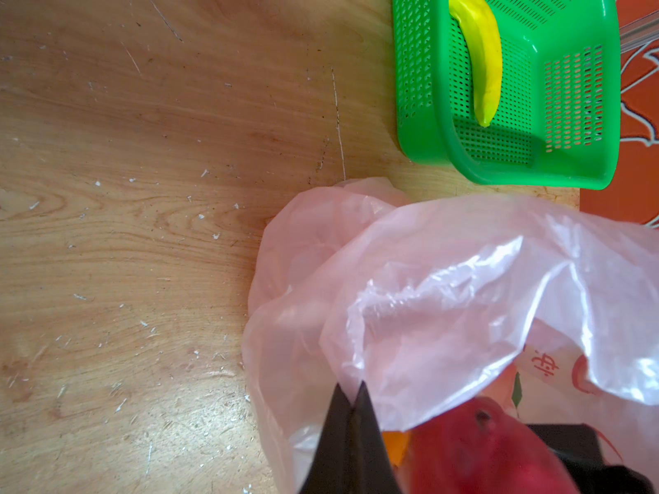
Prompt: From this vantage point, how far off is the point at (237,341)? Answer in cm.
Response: Roughly 23.8 centimeters.

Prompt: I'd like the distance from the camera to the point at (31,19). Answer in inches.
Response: I'd estimate 6.9 inches.

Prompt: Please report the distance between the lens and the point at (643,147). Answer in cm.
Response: Approximately 50.5 centimeters.

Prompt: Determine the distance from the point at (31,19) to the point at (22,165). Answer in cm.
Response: Around 8.3 centimeters.

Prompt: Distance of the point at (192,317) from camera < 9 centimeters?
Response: No

